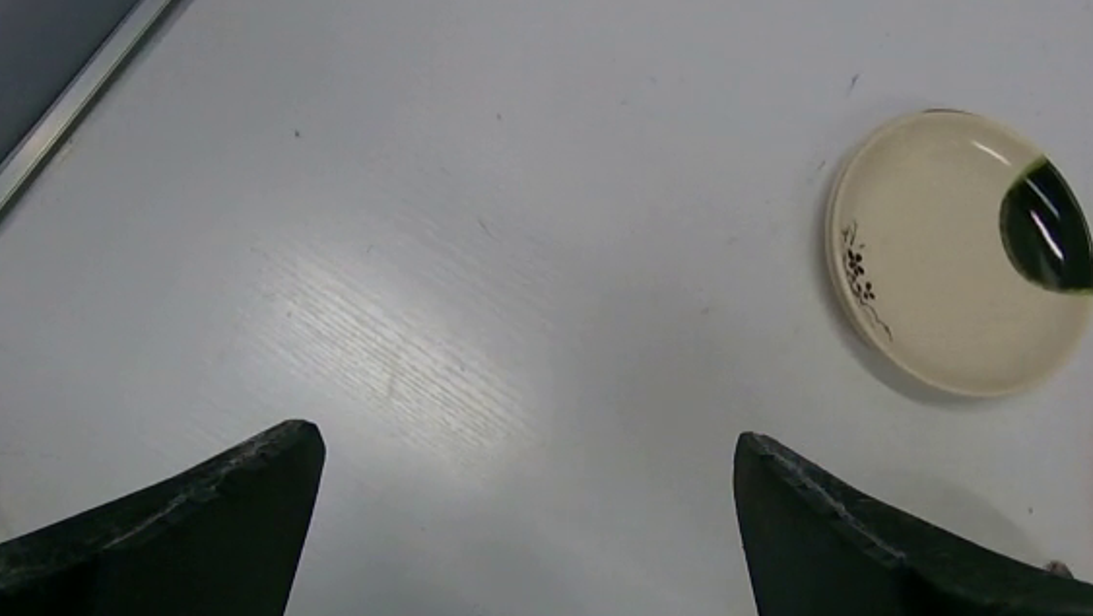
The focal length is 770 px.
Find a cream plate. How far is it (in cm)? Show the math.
Pixel: (956, 232)
Opposite edges: (849, 159), (1074, 344)
Size in the image = sqrt((1074 - 849)^2 + (344 - 159)^2) = 291 px
Physical size: about 15.8 cm
Distance from the camera = focal length * physical size / size in the image = 770 * 15.8 / 291 = 41.8 cm
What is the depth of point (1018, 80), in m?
0.428
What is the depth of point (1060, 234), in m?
0.404
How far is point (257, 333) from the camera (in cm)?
34.1
